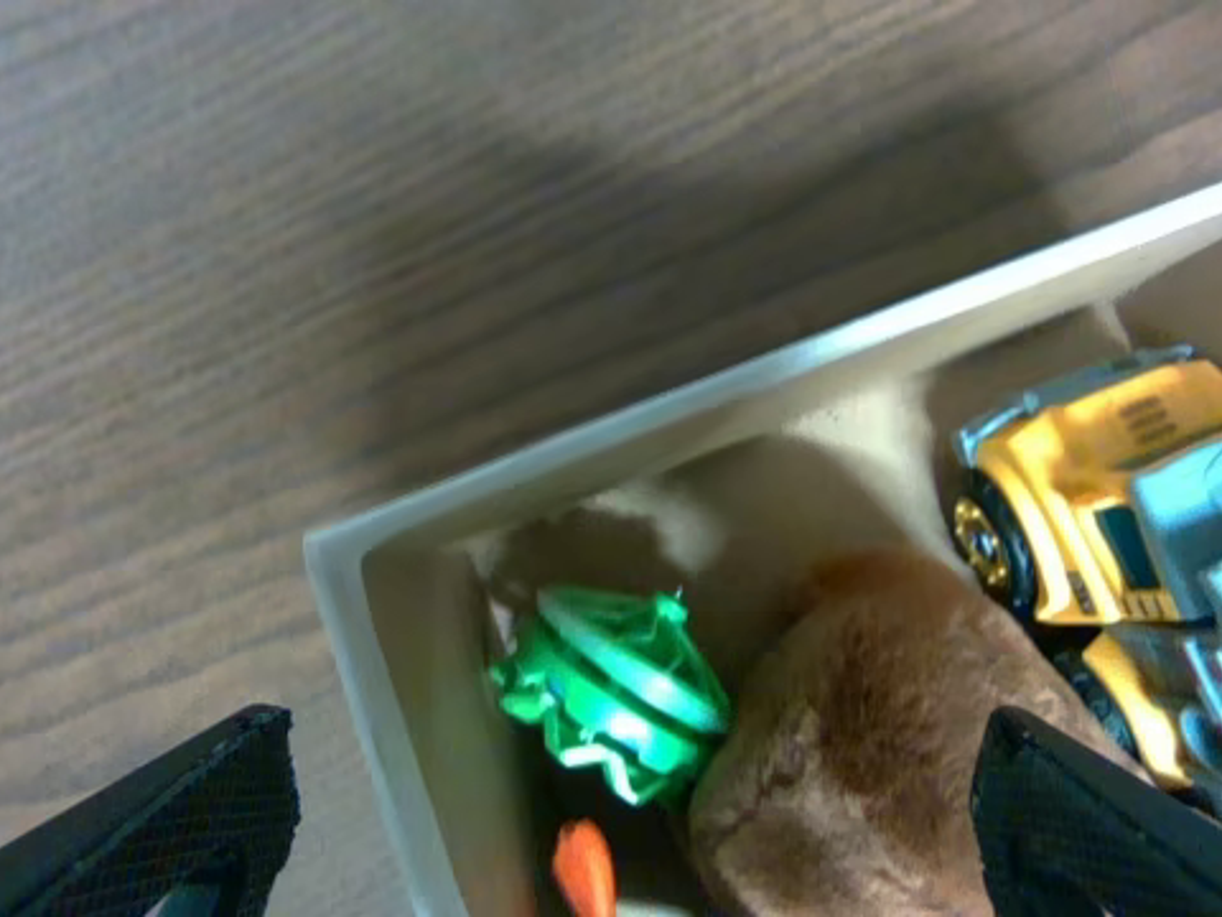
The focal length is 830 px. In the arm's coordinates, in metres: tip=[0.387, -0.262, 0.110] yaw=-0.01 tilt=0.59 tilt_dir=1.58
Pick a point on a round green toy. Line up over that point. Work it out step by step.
Round green toy: pixel (607, 678)
Where the gripper would land: (620, 681)
Offset right in the picture: about -0.003 m
Offset up in the picture: about 0.000 m
Picture right, in the arm's axes = (cos(yaw), sin(yaw)) = (cos(-0.01), sin(-0.01)) = (1.000, -0.010)
Picture up, in the arm's axes = (-sin(yaw), cos(yaw)) = (0.010, 1.000)
Move = offset right * picture right + offset up * picture up = -0.003 * (1.000, -0.010) + 0.000 * (0.010, 1.000) = (-0.003, 0.000) m
New position = tip + move = (0.387, -0.262) + (-0.003, 0.000) = (0.384, -0.262) m
Length of the move = sqrt((-0.003)^2 + 0.000^2) = 0.003 m
Already lined up (within 0.02 m)? 0.003 < 0.02, so yes
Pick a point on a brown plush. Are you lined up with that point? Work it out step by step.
Brown plush: pixel (828, 806)
Where the gripper would land: (620, 681)
Offset right in the picture: about 0.033 m
Offset up in the picture: about -0.017 m
Picture right, in the arm's axes = (cos(yaw), sin(yaw)) = (cos(-0.01), sin(-0.01)) = (1.000, -0.010)
Picture up, in the arm's axes = (-sin(yaw), cos(yaw)) = (0.010, 1.000)
Move = offset right * picture right + offset up * picture up = 0.033 * (1.000, -0.010) + (-0.017) * (0.010, 1.000) = (0.033, -0.017) m
New position = tip + move = (0.387, -0.262) + (0.033, -0.017) = (0.420, -0.279) m
Length of the move = sqrt(0.033^2 + (-0.017)^2) = 0.037 m
Lined up (within 0.02 m)? 0.037 >= 0.02, so no
